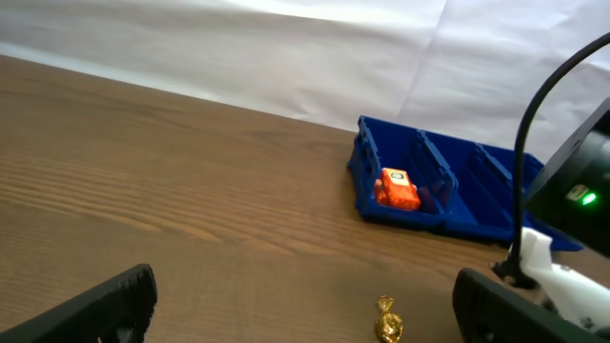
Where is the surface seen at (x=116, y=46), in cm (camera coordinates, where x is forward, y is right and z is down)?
(58.7, -34.8, -24.2)

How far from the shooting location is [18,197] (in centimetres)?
30.5

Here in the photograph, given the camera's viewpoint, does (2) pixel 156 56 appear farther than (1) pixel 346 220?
Yes

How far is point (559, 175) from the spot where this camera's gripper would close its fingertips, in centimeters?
12.8

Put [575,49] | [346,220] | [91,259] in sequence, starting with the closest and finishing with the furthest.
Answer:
[91,259]
[346,220]
[575,49]

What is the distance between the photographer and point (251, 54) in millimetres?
584

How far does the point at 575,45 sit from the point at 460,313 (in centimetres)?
70.3

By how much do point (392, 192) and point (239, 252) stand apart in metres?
0.201

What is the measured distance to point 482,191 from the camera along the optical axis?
45.1cm

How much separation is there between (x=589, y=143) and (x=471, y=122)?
55.4 centimetres

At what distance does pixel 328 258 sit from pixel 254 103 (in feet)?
1.308

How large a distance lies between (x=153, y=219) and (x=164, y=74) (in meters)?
0.395

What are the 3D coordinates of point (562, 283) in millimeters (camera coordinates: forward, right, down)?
(195, 168, 71)

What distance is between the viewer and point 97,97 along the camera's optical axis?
20.48 inches

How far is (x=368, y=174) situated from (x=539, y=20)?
0.449m

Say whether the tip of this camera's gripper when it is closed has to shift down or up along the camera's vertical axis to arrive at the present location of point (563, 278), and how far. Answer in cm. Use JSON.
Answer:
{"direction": "down", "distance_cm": 3.3}

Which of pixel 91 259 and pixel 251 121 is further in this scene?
pixel 251 121

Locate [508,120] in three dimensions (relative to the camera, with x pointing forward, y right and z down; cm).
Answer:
(62.3, 42.8, -10.6)

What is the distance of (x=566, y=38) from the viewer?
1.801ft

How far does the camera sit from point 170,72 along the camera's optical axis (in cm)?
60.7

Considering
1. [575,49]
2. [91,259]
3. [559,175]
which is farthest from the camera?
[575,49]

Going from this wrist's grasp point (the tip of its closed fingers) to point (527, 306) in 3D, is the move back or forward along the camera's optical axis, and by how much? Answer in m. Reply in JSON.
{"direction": "back", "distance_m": 0.026}

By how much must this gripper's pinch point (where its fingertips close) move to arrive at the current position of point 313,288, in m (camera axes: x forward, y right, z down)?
(0.196, 0.014, 0.074)

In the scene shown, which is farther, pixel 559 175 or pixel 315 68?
pixel 315 68

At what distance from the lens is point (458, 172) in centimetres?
51.5

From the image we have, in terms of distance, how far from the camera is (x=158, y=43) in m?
0.581

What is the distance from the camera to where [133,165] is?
0.389m
